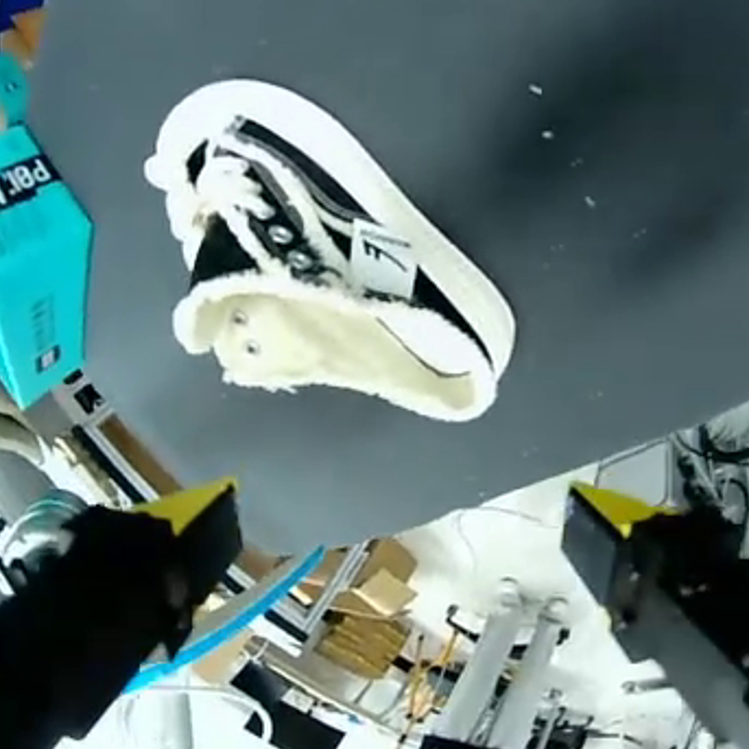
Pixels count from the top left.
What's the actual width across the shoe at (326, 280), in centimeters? 13.7 cm
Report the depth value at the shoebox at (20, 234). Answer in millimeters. 362 mm
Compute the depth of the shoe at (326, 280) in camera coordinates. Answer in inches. 7.6 in
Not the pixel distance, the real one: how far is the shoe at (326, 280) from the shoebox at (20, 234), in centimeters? 41.3 cm
